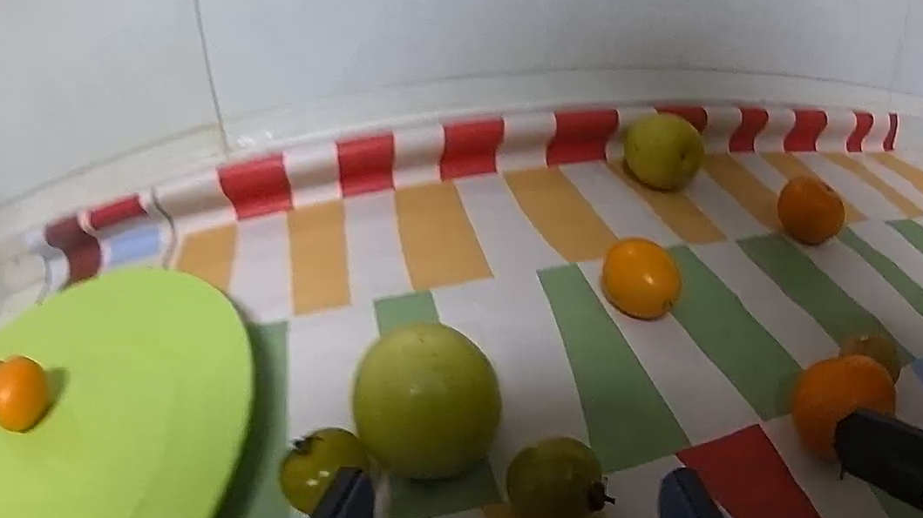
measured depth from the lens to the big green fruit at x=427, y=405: 15.2 centimeters
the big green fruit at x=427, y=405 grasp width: 4.5 centimeters
